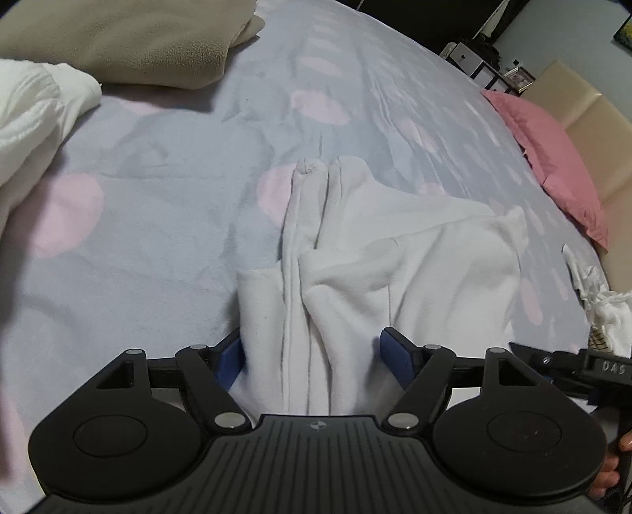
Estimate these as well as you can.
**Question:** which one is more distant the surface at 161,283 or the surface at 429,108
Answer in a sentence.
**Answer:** The surface at 429,108 is the farther one.

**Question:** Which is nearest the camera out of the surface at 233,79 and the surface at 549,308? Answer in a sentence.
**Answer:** The surface at 233,79 sits closer.

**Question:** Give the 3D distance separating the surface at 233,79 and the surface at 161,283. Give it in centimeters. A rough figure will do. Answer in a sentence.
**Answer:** It comes to 24 centimetres.

